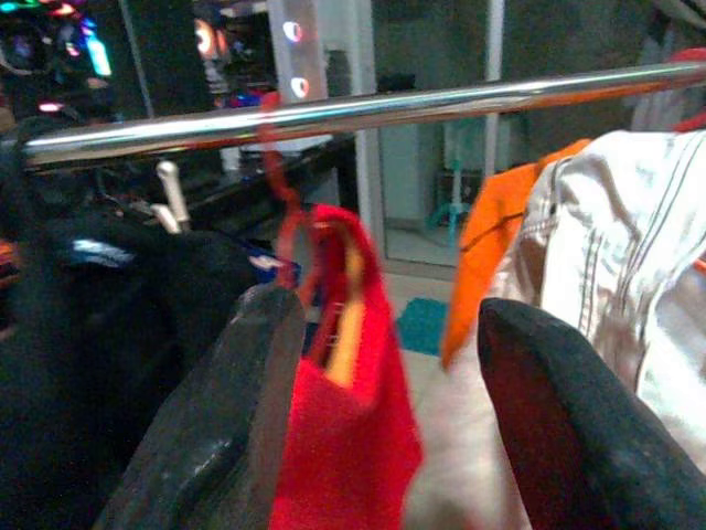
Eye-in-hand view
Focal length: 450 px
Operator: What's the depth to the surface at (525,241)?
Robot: 29.2 cm
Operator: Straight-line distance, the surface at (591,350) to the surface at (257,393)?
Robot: 5.3 cm
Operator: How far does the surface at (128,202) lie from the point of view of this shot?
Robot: 90.4 cm
